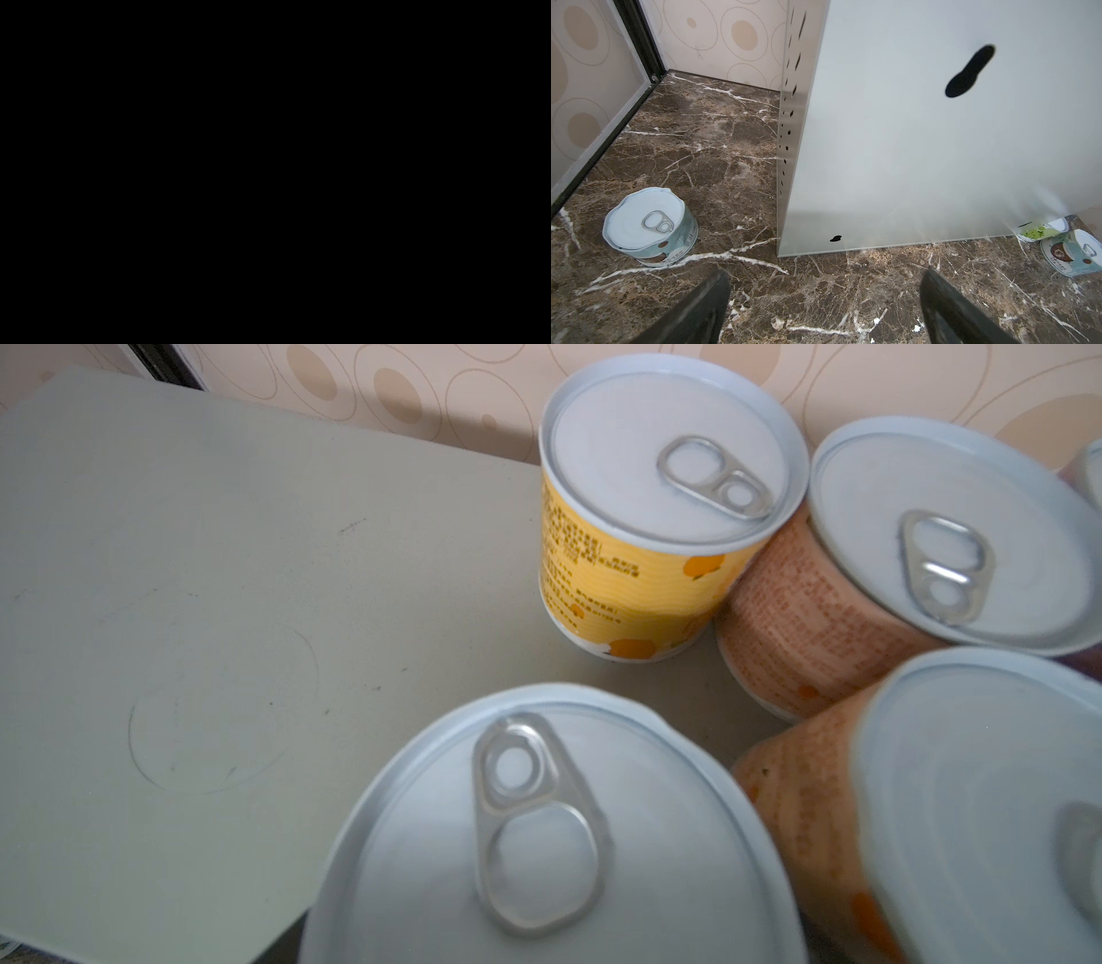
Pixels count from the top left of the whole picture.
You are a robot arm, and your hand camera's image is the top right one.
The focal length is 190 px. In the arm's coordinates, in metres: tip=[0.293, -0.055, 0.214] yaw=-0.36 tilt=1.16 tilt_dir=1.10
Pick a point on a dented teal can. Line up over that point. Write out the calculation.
Dented teal can: at (649, 226)
Going straight down, the gripper lands at: (784, 318)
Gap right in the picture ≈ -0.166 m
Gap up in the picture ≈ 0.074 m
Picture right, in the arm's axes = (cos(yaw), sin(yaw)) = (cos(-0.36), sin(-0.36)) = (0.936, -0.352)
Picture up, in the arm's axes = (-sin(yaw), cos(yaw)) = (0.352, 0.936)
Move = gap right * picture right + gap up * picture up = -0.166 * (0.936, -0.352) + 0.074 * (0.352, 0.936) = (-0.129, 0.128) m
Goal = tip + move = (0.293, -0.055) + (-0.129, 0.128) = (0.164, 0.073) m
Distance to move = sqrt((-0.129)^2 + 0.128^2) = 0.182 m
Lined up to begin with (within 0.02 m)? 0.182 >= 0.02, so no
